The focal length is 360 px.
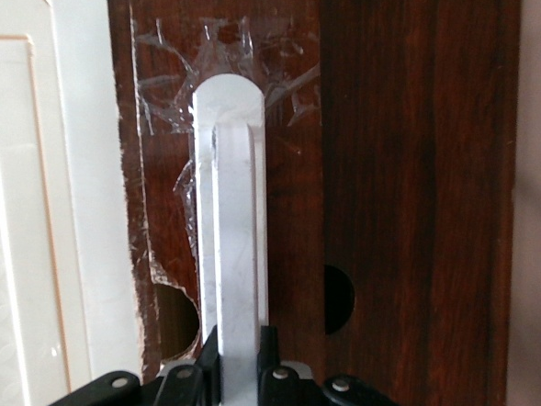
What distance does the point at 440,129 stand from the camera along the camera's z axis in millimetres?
189

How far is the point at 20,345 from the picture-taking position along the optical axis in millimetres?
186

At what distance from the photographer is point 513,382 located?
0.205 m

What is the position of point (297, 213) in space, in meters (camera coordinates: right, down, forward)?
(0.013, 0.005, 0.174)

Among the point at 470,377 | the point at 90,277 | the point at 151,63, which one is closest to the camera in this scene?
the point at 151,63

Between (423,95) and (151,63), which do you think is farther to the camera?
(423,95)

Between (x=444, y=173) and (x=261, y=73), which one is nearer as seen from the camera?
(x=261, y=73)

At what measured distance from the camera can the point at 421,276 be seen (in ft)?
0.641

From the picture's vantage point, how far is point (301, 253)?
175mm

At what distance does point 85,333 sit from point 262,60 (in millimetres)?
168

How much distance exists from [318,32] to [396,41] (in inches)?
1.74

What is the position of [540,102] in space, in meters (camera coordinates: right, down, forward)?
(0.136, -0.051, 0.183)

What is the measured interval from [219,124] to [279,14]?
0.067 m

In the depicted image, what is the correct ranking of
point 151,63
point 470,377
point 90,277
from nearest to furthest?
1. point 151,63
2. point 90,277
3. point 470,377

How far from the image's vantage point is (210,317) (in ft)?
0.520

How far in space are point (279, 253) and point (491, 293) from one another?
127 mm

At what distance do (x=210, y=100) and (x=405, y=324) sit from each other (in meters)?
0.157

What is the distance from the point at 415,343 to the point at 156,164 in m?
0.171

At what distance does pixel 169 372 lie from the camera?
0.372 ft

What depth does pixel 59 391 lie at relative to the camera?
19.0 centimetres

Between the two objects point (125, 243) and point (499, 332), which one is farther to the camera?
point (499, 332)

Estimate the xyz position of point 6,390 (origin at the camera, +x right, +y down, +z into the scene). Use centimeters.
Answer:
(-14.3, 10.2, 18.8)

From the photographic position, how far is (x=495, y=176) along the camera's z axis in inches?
7.67
